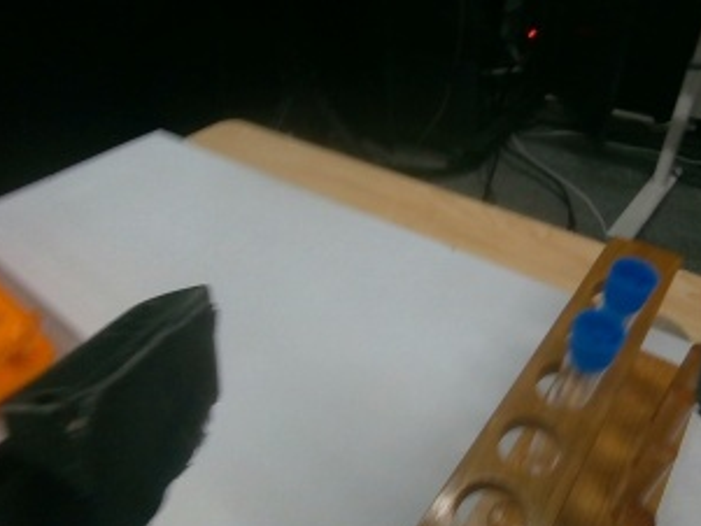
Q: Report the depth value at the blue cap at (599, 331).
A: Approx. 16.4cm.
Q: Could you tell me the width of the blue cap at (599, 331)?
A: Approx. 1.6cm.
